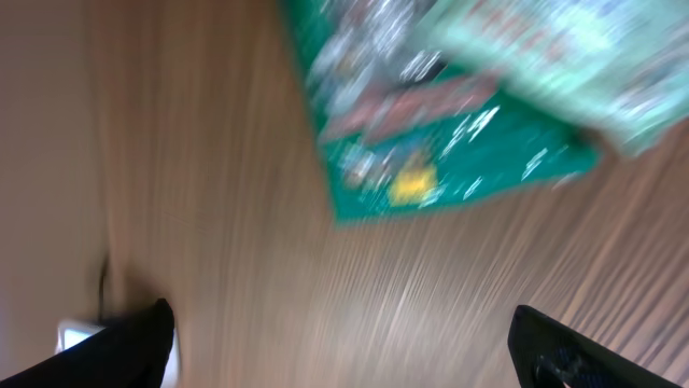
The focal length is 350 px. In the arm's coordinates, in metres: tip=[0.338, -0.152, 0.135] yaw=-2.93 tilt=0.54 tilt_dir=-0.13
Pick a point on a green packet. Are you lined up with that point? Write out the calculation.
Green packet: at (484, 151)
Spot straight below the gripper: (448, 208)
Gap right in the picture ≈ 0.016 m
Gap up in the picture ≈ 0.032 m
Picture right, in the arm's axes = (cos(yaw), sin(yaw)) = (cos(-2.93), sin(-2.93)) = (-0.978, -0.210)
Picture up, in the arm's axes = (-sin(yaw), cos(yaw)) = (0.210, -0.978)
Move = gap right × picture right + gap up × picture up = 0.016 × (-0.978, -0.210) + 0.032 × (0.210, -0.978) = (-0.009, -0.035) m
Target = tip + move = (0.338, -0.152) + (-0.009, -0.035) = (0.329, -0.187) m
Distance to move = √((-0.009)² + (-0.035)²) = 0.036 m
Lined up (within 0.02 m)? 0.036 ≥ 0.02, so no
